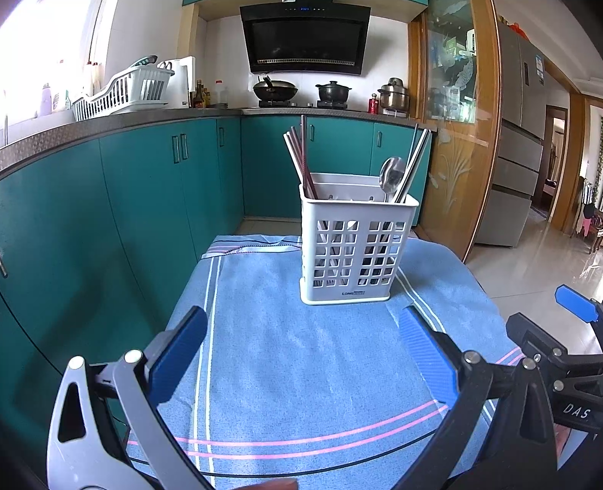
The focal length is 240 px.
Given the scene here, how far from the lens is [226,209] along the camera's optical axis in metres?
1.26

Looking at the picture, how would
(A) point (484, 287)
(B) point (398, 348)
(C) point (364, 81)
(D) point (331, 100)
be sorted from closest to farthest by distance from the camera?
(B) point (398, 348), (A) point (484, 287), (D) point (331, 100), (C) point (364, 81)

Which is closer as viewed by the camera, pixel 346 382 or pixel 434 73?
pixel 346 382

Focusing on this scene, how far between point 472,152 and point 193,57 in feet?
4.47

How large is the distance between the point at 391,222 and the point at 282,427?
0.25m

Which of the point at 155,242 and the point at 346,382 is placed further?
the point at 155,242

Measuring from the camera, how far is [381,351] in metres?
0.26

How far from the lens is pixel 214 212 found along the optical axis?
109.4cm

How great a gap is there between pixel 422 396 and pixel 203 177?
1.04 metres

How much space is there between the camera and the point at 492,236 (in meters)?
1.38

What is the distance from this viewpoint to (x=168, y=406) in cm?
17.4

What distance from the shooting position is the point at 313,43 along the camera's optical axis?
1.24m

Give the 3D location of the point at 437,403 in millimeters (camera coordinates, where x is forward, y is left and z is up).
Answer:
(184, -150, -176)

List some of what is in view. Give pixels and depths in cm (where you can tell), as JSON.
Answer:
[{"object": "white slotted utensil caddy", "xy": [356, 250], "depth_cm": 28.2}, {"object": "blue striped cloth", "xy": [302, 365], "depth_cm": 24.2}, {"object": "white dish rack", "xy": [123, 93]}, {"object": "wok", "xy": [274, 90], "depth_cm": 128.6}, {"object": "metal spoon", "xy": [392, 176], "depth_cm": 28.9}]

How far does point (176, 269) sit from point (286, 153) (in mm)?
975

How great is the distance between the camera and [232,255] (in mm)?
416

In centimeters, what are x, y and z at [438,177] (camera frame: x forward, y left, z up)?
(126.7, -86.7, 42.4)

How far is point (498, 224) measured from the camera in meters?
1.32
